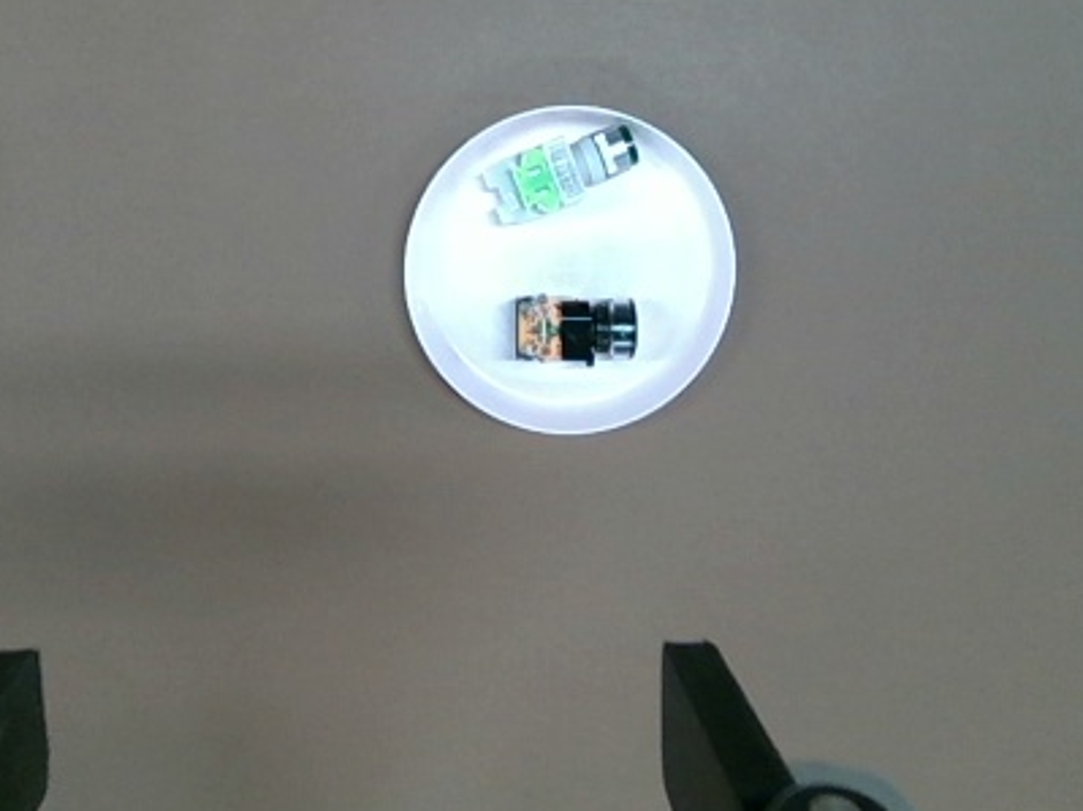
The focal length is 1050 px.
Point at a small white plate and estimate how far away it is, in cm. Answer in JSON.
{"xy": [647, 237], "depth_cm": 59.6}
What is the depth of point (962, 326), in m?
0.60
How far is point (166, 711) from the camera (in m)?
0.63
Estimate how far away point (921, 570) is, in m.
0.61
